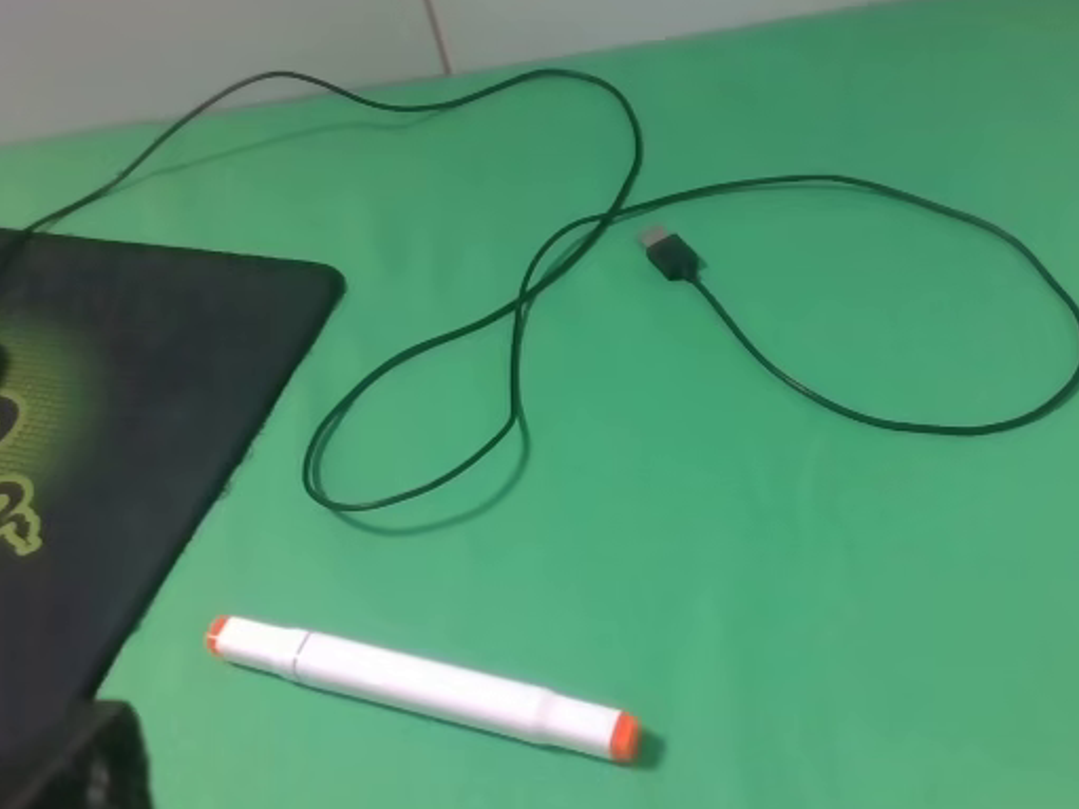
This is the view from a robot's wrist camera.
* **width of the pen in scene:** 1.8 centimetres
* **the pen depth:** 41.1 centimetres
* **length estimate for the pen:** 15.5 centimetres
